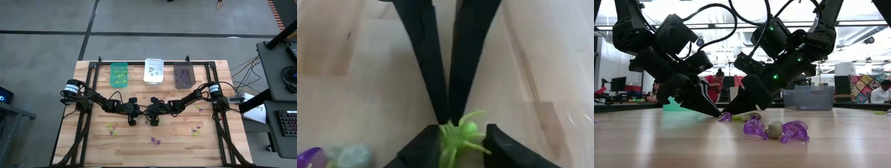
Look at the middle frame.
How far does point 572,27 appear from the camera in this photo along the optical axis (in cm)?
13.7

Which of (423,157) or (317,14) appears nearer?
(423,157)

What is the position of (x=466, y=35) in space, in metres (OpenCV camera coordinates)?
(0.008, -0.018, 0.091)

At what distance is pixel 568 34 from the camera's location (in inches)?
5.24

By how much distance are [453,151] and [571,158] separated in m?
0.045

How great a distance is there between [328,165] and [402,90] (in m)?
0.040

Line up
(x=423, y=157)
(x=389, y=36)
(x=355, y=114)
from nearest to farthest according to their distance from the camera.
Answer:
(x=423, y=157), (x=355, y=114), (x=389, y=36)

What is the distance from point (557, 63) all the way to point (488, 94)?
0.143 ft

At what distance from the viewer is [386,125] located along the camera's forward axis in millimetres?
91

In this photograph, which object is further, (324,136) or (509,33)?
(509,33)

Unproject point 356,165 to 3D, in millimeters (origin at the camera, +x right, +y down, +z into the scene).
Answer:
(-31, 28, 80)

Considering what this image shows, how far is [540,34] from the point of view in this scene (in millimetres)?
131

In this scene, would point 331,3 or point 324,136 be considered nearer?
point 324,136

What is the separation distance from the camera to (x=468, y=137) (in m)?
0.091

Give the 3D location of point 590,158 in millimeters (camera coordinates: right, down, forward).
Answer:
(56, 29, 89)

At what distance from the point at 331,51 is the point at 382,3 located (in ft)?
0.142

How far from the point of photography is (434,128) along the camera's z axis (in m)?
0.094

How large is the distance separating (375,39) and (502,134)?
2.93 inches

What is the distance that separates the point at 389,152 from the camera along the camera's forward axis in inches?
3.36

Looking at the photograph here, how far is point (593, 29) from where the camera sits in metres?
0.136

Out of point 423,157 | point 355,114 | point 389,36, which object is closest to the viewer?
point 423,157

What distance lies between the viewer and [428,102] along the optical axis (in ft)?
0.329

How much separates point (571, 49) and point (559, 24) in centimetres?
2.0
